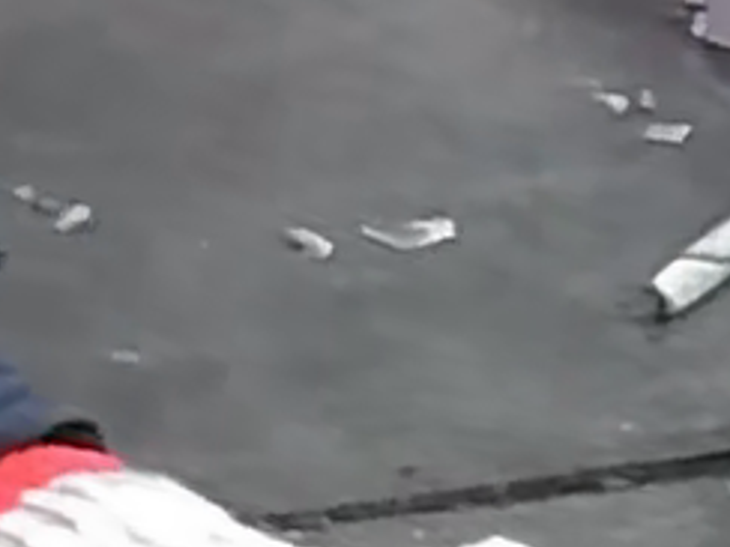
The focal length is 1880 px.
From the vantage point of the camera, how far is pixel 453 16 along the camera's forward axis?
75.8cm

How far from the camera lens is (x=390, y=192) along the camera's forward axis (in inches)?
24.75

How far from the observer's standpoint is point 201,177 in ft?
2.142

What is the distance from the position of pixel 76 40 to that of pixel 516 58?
18.2 cm

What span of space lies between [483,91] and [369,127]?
0.052 metres

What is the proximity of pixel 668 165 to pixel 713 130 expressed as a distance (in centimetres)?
3.3

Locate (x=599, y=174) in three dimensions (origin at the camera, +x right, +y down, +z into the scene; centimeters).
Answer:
(8.0, -3.3, 63.8)

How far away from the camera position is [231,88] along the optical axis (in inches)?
27.72

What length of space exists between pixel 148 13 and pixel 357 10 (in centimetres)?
9.0

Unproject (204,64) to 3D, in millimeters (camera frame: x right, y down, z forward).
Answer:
(-61, -79, 723)

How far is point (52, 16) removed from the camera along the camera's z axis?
78.9 centimetres

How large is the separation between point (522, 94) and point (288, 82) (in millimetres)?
86

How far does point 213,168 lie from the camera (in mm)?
654

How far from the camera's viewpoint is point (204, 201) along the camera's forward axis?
0.642m

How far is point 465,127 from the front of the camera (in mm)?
669

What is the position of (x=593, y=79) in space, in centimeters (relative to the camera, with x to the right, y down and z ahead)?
(8.4, -7.1, 69.7)

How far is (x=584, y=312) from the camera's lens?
0.570 metres

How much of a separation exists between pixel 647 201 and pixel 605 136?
0.055 m
